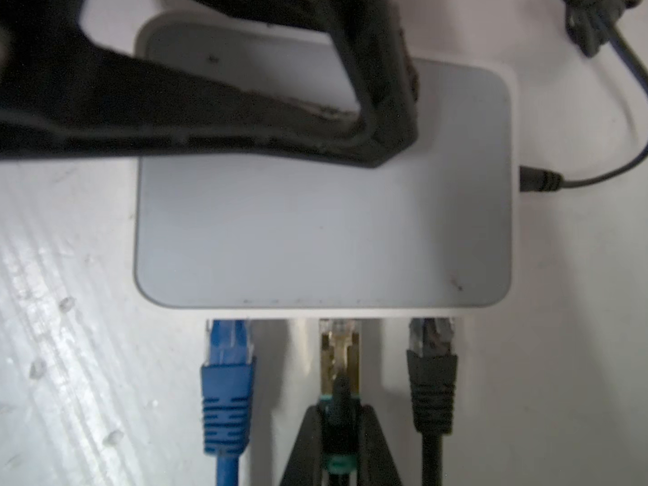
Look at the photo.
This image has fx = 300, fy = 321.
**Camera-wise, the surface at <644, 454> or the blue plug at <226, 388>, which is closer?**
The blue plug at <226, 388>

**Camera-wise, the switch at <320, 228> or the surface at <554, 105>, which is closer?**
The switch at <320, 228>

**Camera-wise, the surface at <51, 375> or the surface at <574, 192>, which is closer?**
The surface at <51, 375>

